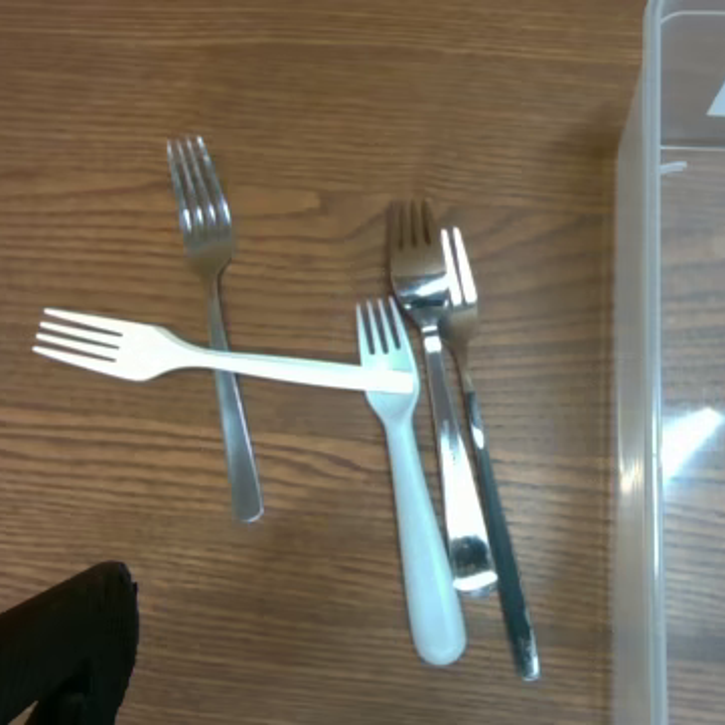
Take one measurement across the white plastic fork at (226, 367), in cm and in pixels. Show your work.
Physical size ≈ 15.8 cm
Endpoints: (37, 334), (358, 390)
Apparent size = √((358 - 37)² + (390 - 334)²) = 326 px
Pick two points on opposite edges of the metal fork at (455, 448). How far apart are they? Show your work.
Physical size ≈ 18.8 cm
Endpoints: (404, 203), (486, 594)
Apparent size = √((486 - 404)² + (594 - 203)²) = 400 px
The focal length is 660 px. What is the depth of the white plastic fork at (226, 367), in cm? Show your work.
Distance = focal length · physical size / apparent size = 660 · 15.8 / 326 = 32.0 cm
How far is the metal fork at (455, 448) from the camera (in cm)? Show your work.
Distance = focal length · physical size / apparent size = 660 · 18.8 / 400 = 31.0 cm
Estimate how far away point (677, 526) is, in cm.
29.0
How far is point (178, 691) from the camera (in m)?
0.27
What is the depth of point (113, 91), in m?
0.34
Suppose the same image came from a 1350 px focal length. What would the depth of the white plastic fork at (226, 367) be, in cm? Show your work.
Distance = focal length · physical size / apparent size = 1350 · 15.8 / 326 = 65.4 cm
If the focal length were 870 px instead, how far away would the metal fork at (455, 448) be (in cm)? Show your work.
Distance = focal length · physical size / apparent size = 870 · 18.8 / 400 = 40.9 cm
